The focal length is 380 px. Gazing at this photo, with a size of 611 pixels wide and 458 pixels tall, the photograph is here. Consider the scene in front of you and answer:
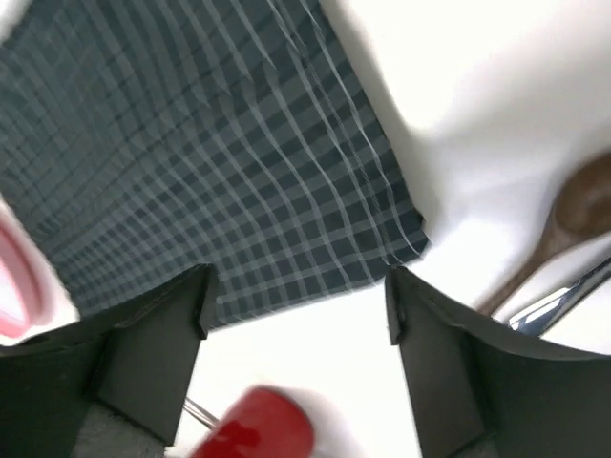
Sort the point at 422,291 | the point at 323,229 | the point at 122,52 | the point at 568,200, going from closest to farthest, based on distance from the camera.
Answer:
the point at 422,291
the point at 568,200
the point at 323,229
the point at 122,52

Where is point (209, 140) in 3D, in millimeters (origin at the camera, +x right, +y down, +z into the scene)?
(-70, -57, 249)

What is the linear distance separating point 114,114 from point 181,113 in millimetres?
70

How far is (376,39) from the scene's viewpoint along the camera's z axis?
7.45 inches

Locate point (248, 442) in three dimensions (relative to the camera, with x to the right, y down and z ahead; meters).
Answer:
(-0.050, 0.165, 0.284)

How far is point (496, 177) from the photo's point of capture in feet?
0.620

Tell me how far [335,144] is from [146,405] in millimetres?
156

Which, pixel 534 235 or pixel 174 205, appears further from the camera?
pixel 174 205

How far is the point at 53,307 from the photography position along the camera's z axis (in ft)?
1.530

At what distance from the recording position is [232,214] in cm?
26.5

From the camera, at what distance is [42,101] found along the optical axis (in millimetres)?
316

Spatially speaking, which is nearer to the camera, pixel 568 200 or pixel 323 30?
pixel 568 200

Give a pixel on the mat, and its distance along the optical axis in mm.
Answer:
(220, 172), 254 mm

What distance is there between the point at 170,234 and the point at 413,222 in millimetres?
198

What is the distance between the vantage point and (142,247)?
0.325 m

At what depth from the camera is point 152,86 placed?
25.6cm

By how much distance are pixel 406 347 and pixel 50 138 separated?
0.356 meters

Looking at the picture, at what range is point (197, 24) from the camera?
224mm
